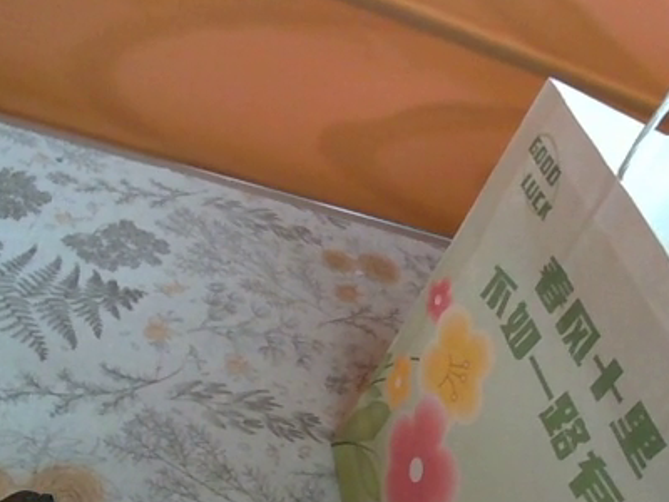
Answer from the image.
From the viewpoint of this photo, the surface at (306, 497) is 38.4 centimetres away.
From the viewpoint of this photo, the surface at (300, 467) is 39.9 centimetres away.
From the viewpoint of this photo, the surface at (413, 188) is 66.7 centimetres away.
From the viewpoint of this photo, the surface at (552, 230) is 24.5 centimetres away.
